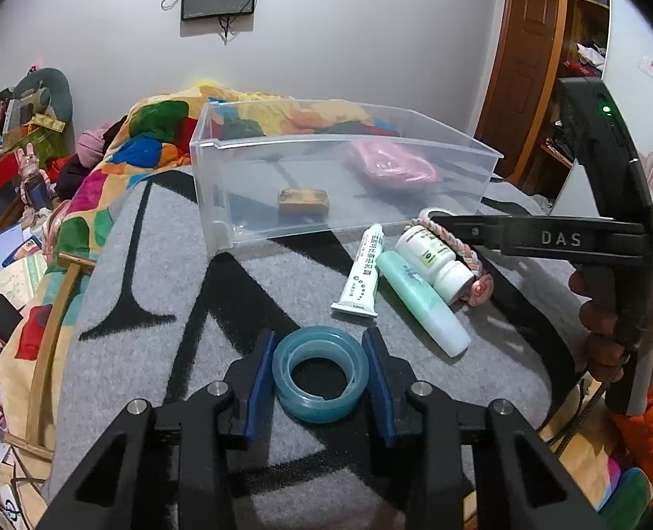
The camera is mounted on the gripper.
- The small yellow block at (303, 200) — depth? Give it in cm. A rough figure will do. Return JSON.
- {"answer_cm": 18}
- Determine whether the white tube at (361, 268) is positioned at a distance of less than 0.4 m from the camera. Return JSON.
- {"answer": true}
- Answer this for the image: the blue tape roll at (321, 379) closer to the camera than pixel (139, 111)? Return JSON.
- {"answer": true}
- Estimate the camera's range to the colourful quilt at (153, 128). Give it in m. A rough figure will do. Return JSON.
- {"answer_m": 0.52}
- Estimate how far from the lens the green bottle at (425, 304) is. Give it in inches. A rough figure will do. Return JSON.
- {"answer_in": 5}
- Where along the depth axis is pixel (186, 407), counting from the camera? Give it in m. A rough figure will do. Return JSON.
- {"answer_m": 0.06}
